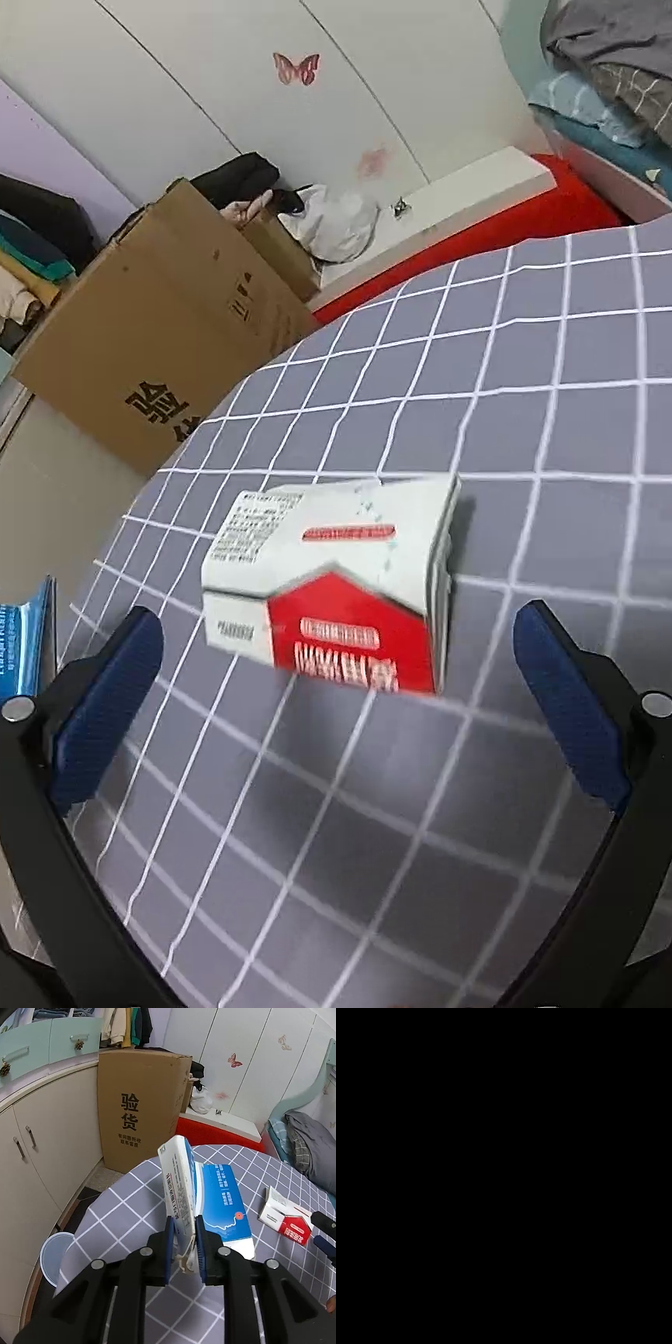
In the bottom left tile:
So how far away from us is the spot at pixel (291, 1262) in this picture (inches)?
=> 6 in.
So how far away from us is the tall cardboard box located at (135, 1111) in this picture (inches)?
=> 31 in.
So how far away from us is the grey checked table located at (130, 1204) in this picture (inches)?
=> 7 in.
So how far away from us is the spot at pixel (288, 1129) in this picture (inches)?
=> 39 in.
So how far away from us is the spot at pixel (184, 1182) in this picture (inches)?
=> 5 in.
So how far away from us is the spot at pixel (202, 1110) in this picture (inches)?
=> 46 in.
